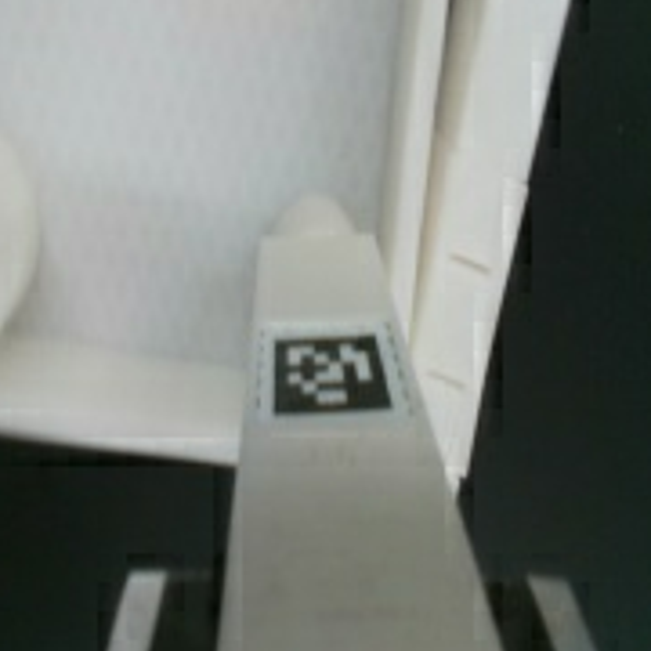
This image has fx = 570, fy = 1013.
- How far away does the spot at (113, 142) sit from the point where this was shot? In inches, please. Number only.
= 6.8
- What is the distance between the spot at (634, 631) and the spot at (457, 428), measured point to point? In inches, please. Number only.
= 4.2
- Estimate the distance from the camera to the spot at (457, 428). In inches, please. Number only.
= 6.6
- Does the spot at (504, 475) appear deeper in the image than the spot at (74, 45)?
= Yes
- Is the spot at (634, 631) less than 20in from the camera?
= Yes
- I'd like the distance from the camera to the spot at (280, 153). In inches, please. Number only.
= 6.9
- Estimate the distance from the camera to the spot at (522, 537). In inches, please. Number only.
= 8.2
